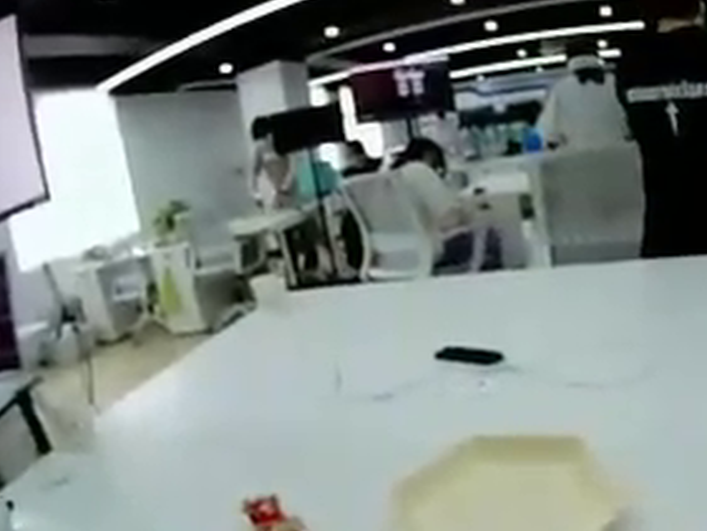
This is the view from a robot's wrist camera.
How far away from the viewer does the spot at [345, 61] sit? 591.8 cm
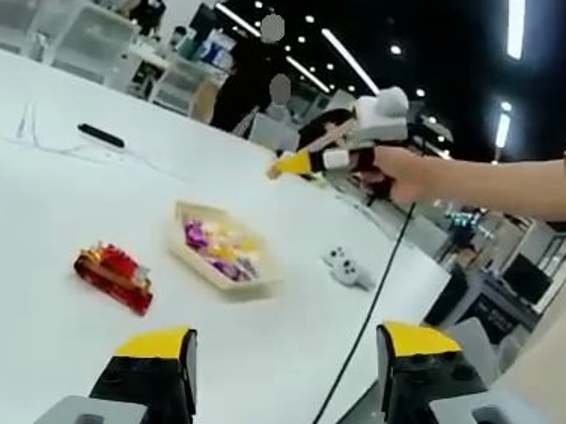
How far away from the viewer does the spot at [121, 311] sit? 29.9 cm
